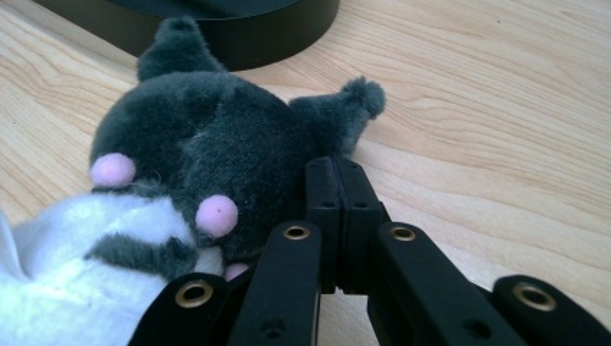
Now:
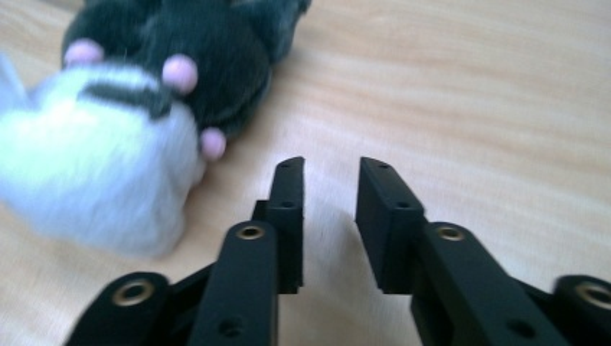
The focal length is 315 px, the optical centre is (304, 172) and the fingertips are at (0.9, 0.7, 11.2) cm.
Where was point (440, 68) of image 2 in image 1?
[487, 173]
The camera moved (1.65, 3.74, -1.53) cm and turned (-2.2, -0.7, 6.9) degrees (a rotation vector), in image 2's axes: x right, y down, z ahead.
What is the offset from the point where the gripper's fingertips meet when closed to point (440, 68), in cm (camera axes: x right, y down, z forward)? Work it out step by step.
In image 1: (487, 173)
Lens distortion: small
With the camera's turn undone = (487, 173) rotated by (2.2, 0.7, -6.9) degrees = (491, 138)
Disparity in y = 138 - 68 = 70 px
Pixels from centre = 138 - 172 = -34 px
Depth = (focal length * move down - pixels from centre * move ahead) / disparity = (315 * 3.74 - (-34) * (-1.53)) / 70 = (1178.1 - 52.02) / 70 = 1126.08 / 70 = 16.1 cm
Right of the camera = (x - centre x) * depth / focal length = (440 - 304) * 16.1 / 315 = 7.0 cm
Down from the camera = (y - centre y) * depth / focal length = (68 - 172) * 16.1 / 315 = -5.3 cm
Offset = (right, down, depth) - fingertips = (7.0, -5.3, 16.1) - (0.9, 0.7, 11.2) = (6.1, -6.0, 4.9) cm
Would closing now pinch that exact spot? no
